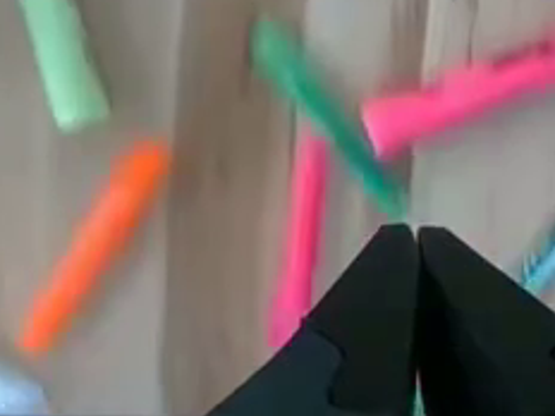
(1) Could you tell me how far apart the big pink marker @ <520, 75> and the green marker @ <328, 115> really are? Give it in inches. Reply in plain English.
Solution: I get 2.7 inches.
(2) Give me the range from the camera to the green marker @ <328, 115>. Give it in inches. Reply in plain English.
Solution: I'd say 10.9 inches.
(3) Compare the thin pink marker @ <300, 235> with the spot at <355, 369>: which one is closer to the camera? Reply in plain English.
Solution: The spot at <355, 369> sits closer.
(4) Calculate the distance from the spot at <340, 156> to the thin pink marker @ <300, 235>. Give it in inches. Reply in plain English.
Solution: 1.3 inches
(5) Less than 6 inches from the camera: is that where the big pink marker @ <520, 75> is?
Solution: Nope.
